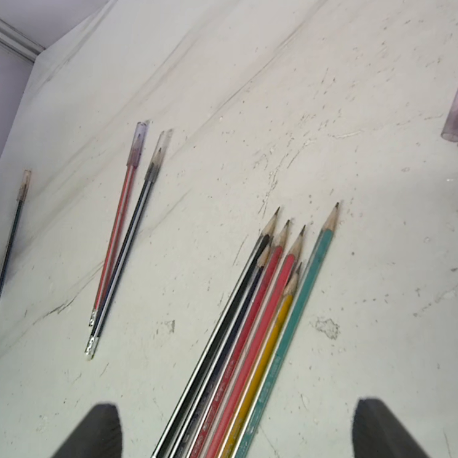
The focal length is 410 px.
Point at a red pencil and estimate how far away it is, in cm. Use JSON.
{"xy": [142, 125], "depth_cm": 43.2}
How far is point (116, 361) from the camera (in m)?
0.336
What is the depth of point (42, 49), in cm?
86.5
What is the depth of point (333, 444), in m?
0.204
